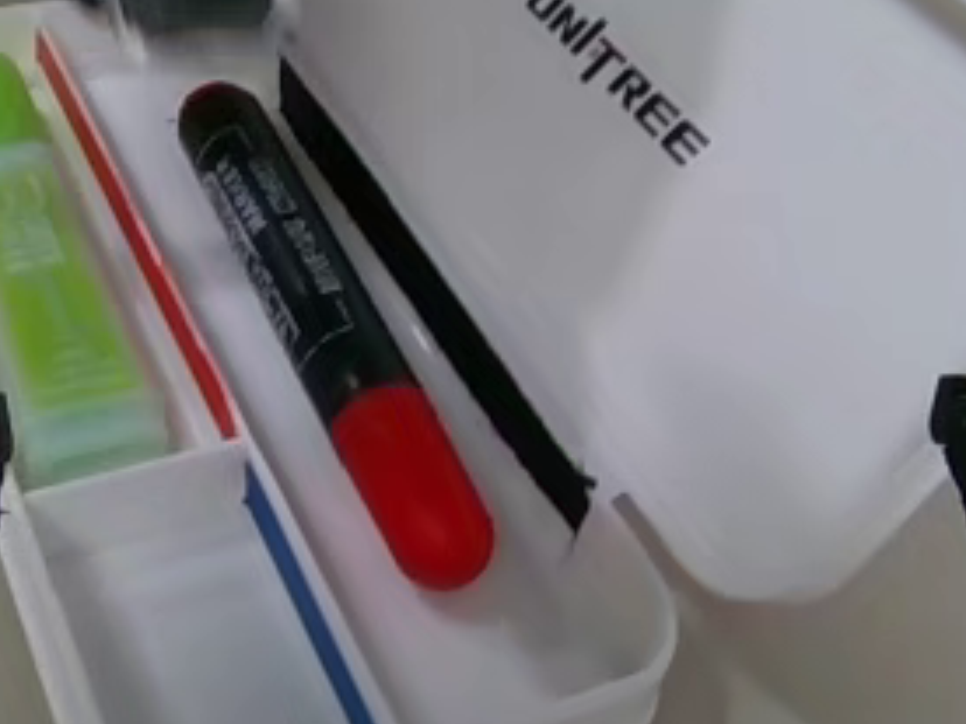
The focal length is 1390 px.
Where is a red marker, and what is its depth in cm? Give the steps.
Pixel: (383, 428)
Opposite edges: (294, 358), (377, 314)
Span in the image = sqrt((377 - 294)^2 + (358 - 314)^2) = 94 px
Real span ≈ 1.6 cm
Distance = focal length * real span / span in the image = 1390 * 1.6 / 94 = 23.7 cm
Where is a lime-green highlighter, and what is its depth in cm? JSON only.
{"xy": [43, 316], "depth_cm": 23.0}
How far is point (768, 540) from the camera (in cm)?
19.5
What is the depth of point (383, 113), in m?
0.279
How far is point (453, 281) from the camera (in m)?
0.256
